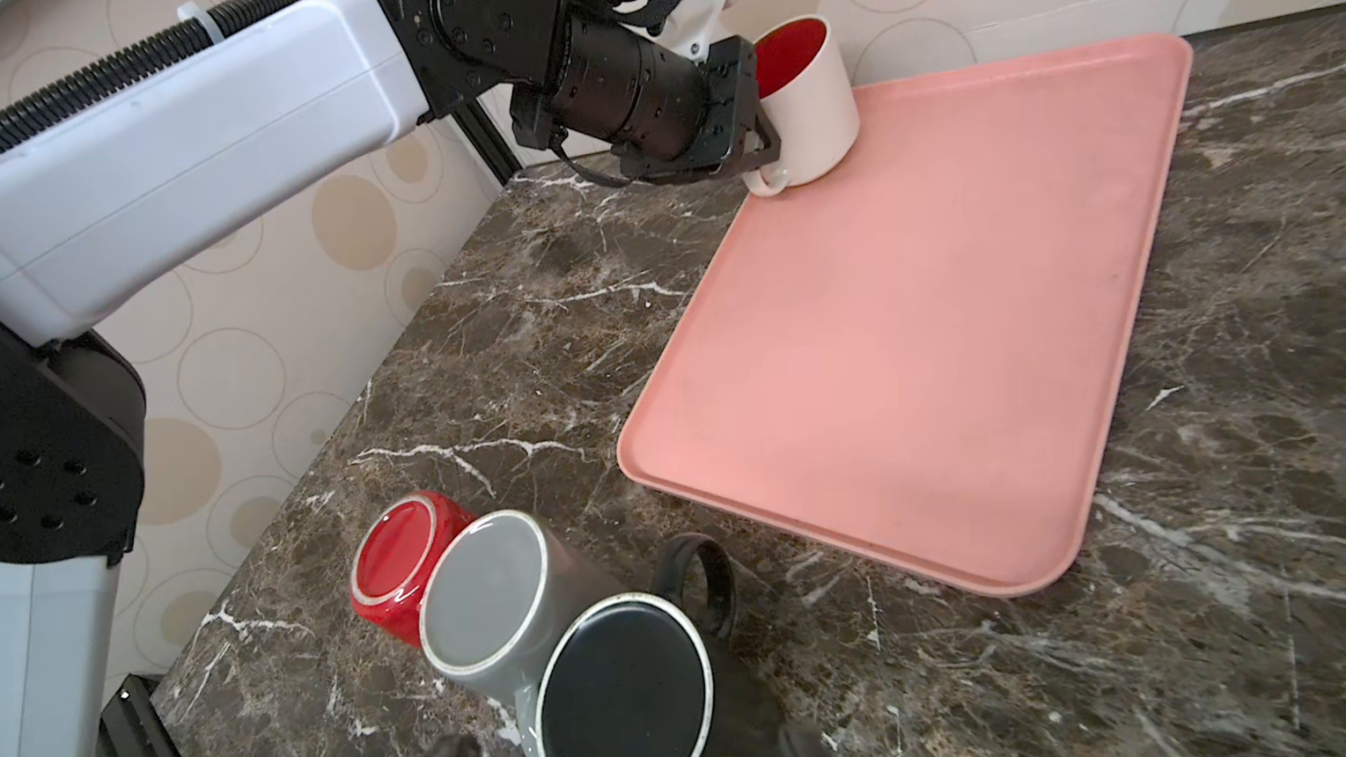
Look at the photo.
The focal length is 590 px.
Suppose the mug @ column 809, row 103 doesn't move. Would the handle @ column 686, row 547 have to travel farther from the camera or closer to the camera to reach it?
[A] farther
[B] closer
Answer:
A
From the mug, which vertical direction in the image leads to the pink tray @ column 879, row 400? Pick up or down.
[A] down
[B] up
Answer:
A
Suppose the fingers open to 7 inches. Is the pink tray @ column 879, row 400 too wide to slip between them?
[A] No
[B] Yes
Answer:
B
